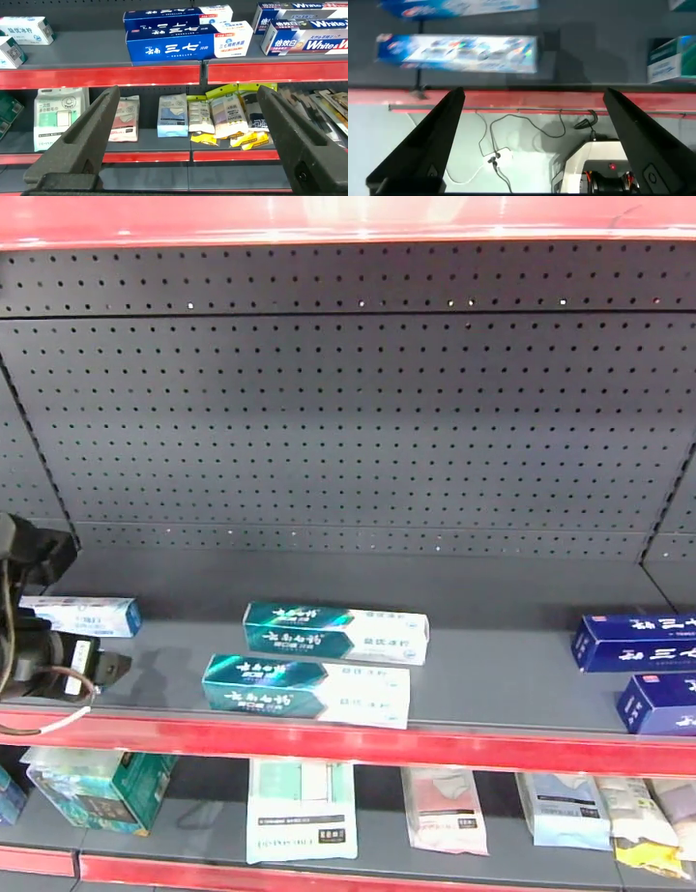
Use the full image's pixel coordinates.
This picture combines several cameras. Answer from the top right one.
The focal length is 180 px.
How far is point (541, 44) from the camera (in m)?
0.239
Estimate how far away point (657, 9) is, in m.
0.221
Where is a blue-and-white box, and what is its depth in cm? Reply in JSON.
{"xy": [456, 51], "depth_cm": 21.5}
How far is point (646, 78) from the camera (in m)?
0.216
